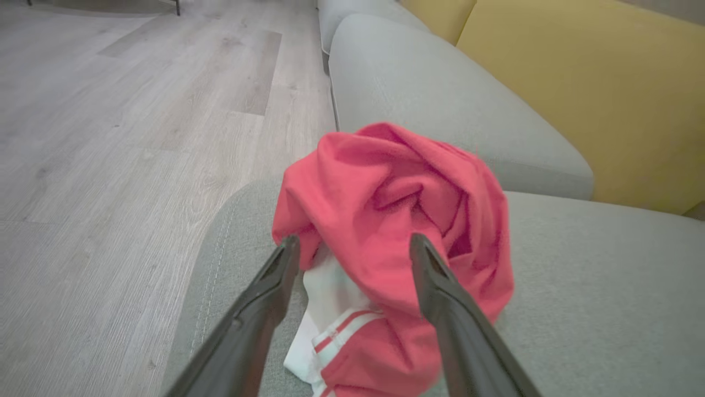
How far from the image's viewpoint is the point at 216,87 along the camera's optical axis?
1167mm

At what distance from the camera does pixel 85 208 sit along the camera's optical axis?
61.8 cm

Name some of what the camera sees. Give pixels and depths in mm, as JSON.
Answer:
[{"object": "seat", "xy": [578, 287], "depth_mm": 312}, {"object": "yellow back cushion", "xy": [578, 94], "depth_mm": 750}]

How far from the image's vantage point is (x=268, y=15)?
2213 millimetres

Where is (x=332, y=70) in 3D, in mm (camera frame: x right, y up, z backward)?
(-85, 571, -1229)

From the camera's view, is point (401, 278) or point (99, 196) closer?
point (401, 278)

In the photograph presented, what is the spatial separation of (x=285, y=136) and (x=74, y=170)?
0.60 metres

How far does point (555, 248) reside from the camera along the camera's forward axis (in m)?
0.36

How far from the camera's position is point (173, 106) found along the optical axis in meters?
0.99

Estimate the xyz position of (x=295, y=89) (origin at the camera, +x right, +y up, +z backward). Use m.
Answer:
(-0.276, 0.532, -1.344)

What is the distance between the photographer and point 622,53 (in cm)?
65.6

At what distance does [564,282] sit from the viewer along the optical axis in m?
0.31

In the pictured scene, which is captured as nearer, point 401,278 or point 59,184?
point 401,278

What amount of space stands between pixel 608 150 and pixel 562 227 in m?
0.44

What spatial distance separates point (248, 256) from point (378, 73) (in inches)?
25.57

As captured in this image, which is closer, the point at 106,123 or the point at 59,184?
the point at 59,184

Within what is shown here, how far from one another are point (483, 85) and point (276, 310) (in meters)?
0.95

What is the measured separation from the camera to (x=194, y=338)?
20.5 cm
